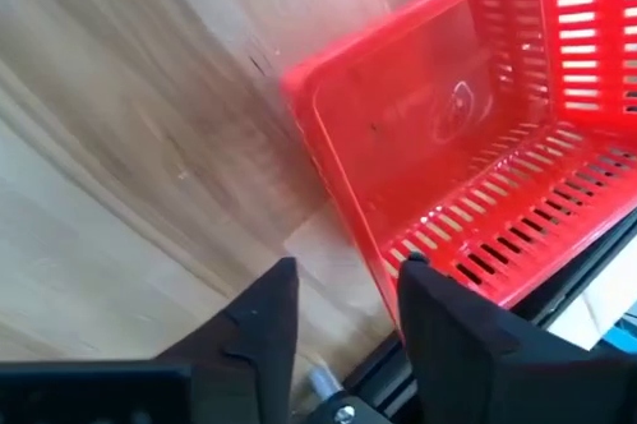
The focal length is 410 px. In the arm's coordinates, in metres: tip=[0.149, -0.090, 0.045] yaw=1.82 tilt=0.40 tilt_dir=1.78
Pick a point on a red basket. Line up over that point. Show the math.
Red basket: pixel (501, 114)
Where the gripper would land: (274, 194)
Offset right in the picture ≈ 0.109 m
Offset up in the picture ≈ 0.026 m
Picture right, in the arm's axes = (cos(yaw), sin(yaw)) = (cos(1.82), sin(1.82)) = (-0.247, 0.969)
Picture up, in the arm's axes = (-sin(yaw), cos(yaw)) = (-0.969, -0.247)
Move = offset right × picture right + offset up × picture up = 0.109 × (-0.247, 0.969) + 0.026 × (-0.969, -0.247) = (-0.052, 0.099) m
Goal = tip + move = (0.149, -0.090) + (-0.052, 0.099) = (0.097, 0.009) m
Distance to move = √((-0.052)² + 0.099²) = 0.112 m
Lined up before the move (within 0.02 m)? 0.112 ≥ 0.02, so no
